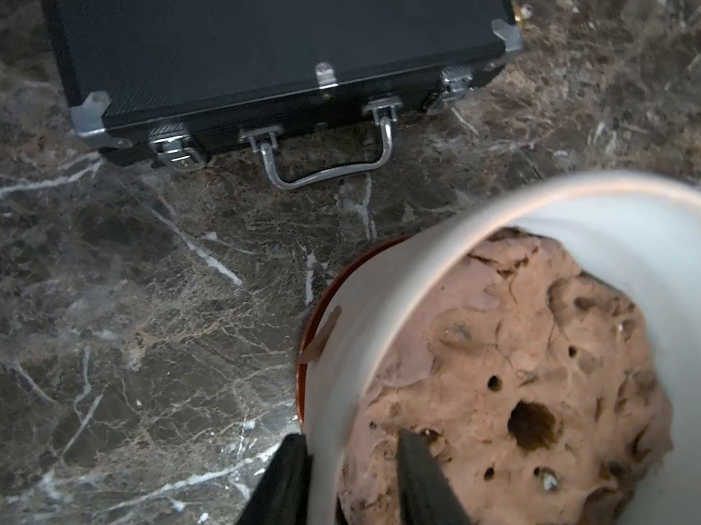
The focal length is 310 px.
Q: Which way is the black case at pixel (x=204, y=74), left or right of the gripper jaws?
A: left
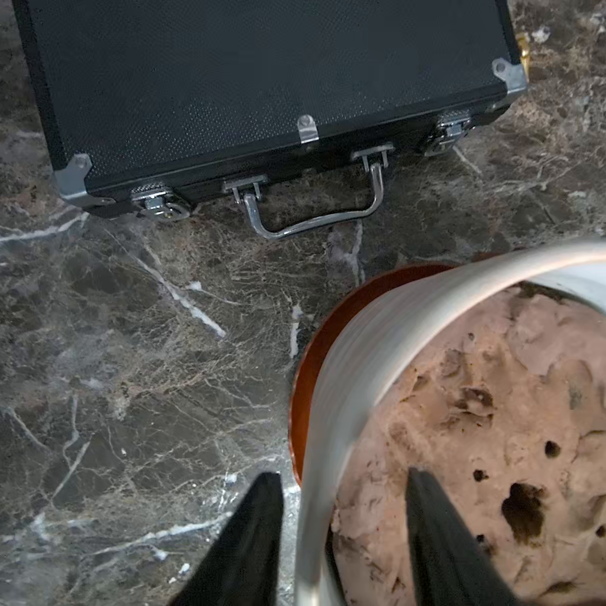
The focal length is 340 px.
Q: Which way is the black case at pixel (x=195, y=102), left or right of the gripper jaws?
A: left
